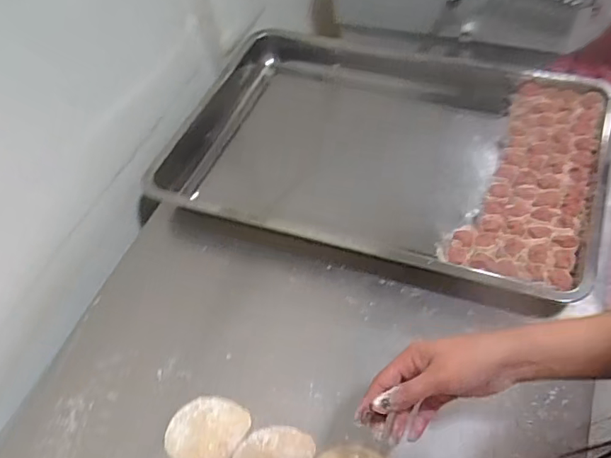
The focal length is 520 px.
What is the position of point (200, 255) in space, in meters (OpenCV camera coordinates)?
(-0.139, 0.037, 0.706)

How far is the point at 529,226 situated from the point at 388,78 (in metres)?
0.345

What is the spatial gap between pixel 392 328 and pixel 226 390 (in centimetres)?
20.2

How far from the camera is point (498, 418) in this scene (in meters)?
0.507

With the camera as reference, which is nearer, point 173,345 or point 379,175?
point 173,345

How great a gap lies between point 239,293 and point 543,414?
1.239 ft

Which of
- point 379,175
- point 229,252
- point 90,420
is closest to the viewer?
point 90,420

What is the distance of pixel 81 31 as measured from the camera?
752mm

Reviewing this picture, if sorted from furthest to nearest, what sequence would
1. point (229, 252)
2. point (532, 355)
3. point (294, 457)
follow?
point (229, 252) > point (294, 457) > point (532, 355)

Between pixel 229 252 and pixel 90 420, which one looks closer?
pixel 90 420

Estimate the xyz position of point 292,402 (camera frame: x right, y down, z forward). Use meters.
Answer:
(-0.014, 0.192, 0.559)

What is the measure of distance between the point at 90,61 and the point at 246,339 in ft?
1.519

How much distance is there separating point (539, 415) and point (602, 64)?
0.945 metres

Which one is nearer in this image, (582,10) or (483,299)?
(483,299)

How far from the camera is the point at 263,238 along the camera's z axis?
695 mm

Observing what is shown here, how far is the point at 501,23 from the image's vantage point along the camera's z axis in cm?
90.0

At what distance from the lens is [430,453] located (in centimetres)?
49.7

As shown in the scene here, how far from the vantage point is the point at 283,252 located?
678 mm

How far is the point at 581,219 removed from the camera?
1.987 ft

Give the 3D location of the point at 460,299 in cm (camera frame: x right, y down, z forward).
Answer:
(18.7, 8.4, 60.5)

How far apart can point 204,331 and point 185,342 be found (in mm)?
25

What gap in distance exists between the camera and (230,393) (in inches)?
22.52

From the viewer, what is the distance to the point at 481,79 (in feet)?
2.557
